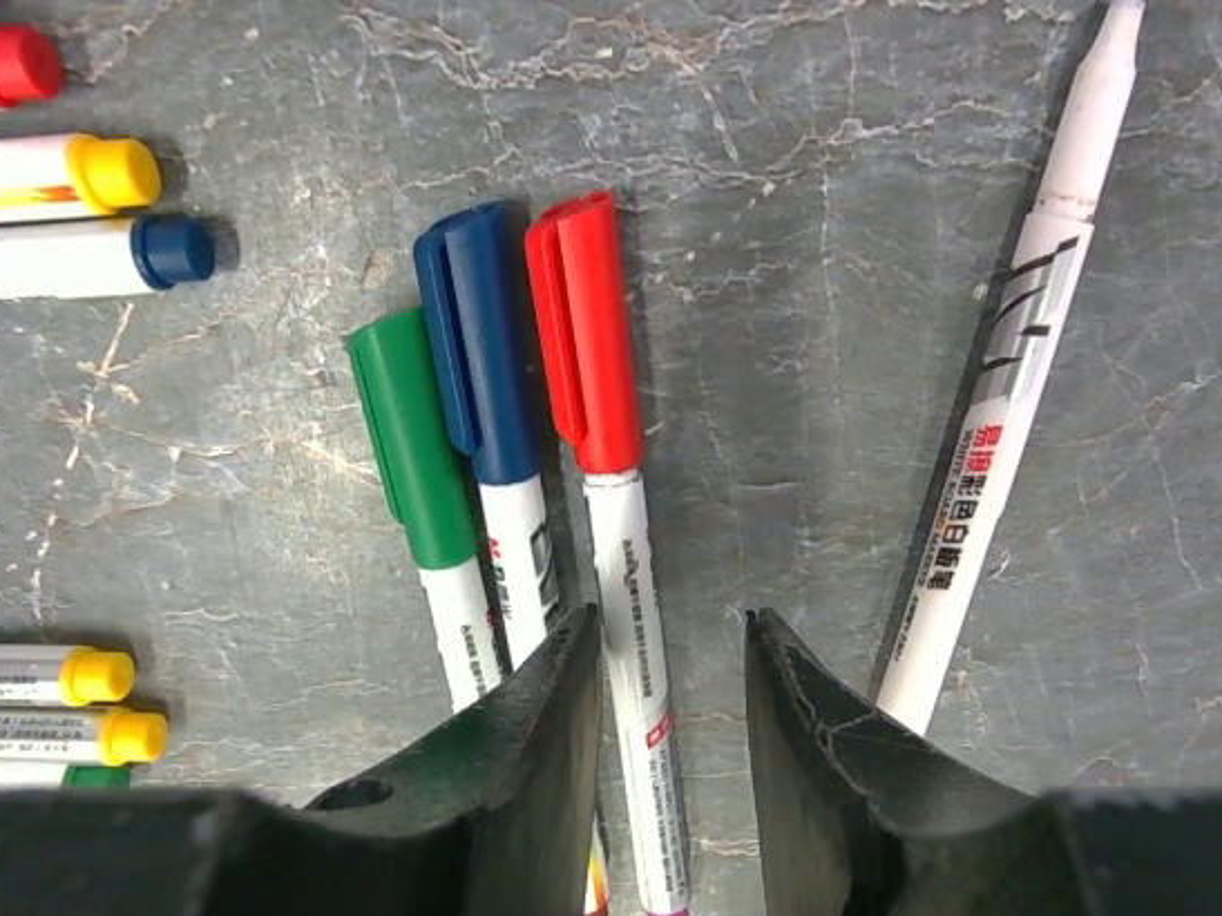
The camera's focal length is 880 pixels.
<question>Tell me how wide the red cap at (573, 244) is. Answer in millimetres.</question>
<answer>13 millimetres</answer>
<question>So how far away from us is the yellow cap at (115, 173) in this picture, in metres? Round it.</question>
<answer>0.12 metres</answer>
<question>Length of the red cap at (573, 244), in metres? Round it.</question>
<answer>0.04 metres</answer>
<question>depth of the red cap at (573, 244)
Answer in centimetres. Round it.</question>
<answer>12 centimetres</answer>
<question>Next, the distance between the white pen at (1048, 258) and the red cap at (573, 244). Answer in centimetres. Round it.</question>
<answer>7 centimetres</answer>
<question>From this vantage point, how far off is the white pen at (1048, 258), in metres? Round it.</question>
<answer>0.13 metres</answer>
